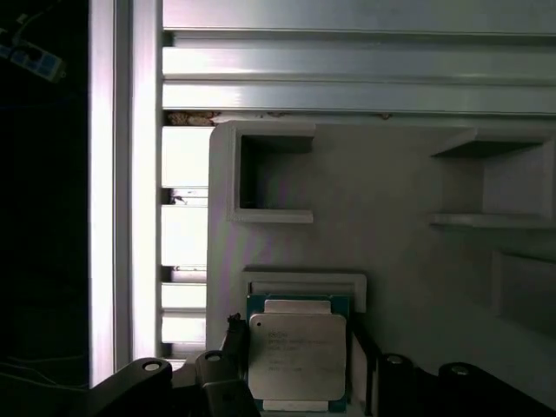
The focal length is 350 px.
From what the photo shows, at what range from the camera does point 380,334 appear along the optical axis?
170mm

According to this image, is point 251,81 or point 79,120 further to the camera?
point 79,120

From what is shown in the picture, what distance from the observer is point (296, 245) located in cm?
16.9

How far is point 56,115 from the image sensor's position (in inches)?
39.06

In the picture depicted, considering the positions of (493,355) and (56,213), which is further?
(56,213)

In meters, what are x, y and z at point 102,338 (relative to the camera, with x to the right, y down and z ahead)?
(-0.089, 0.063, 0.175)

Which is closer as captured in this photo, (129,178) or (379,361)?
(379,361)

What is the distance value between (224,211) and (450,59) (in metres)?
0.138

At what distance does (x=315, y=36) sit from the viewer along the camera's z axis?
0.174m

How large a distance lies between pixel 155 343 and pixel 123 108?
12.3cm

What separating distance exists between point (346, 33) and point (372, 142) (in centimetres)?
5.8

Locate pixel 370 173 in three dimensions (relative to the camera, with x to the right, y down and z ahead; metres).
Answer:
(0.046, -0.020, 0.168)

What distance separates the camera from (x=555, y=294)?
0.134 m

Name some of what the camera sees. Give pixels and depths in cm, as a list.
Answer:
- grey holder (390, 217): 16.8 cm
- cpu (298, 354): 15.0 cm

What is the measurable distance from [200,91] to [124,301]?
115 mm

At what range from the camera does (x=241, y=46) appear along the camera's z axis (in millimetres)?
174

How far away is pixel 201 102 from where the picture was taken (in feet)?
0.574

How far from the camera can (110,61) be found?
0.173 m
